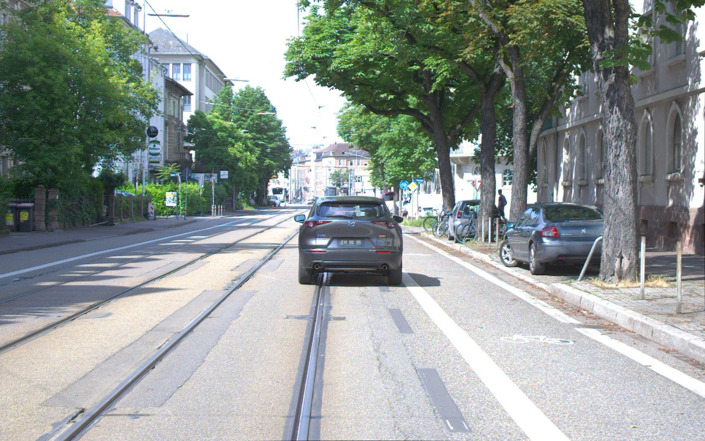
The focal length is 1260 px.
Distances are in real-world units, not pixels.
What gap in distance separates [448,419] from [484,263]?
21.4 m

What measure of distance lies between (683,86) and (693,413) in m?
24.7

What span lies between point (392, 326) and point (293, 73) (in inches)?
1512

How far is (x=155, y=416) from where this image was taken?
28.8 feet

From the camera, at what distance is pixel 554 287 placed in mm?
22349

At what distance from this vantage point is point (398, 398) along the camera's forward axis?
964 cm

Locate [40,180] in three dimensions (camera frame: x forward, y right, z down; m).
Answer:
(53.18, -13.06, -1.49)

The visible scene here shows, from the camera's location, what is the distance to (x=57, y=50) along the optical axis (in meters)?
52.2

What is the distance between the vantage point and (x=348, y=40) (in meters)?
50.1

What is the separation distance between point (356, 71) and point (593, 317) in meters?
34.1

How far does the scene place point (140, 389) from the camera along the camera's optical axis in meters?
10.2

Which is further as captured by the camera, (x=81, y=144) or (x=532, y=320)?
(x=81, y=144)

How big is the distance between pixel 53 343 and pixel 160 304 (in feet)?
15.1

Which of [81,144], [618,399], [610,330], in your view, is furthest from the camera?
[81,144]

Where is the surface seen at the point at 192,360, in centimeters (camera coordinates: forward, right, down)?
(1181, -148, 135)

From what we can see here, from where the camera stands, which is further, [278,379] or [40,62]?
[40,62]

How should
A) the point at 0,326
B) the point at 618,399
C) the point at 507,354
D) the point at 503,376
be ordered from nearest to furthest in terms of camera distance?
the point at 618,399, the point at 503,376, the point at 507,354, the point at 0,326

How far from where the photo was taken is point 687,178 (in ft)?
105

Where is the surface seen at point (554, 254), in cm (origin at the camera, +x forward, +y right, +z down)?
(2479, 403, 76)

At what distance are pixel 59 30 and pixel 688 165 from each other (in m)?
33.3

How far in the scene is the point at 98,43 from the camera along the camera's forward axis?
53.4m

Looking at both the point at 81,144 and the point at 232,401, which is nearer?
the point at 232,401

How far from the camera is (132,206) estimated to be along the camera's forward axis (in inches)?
2614
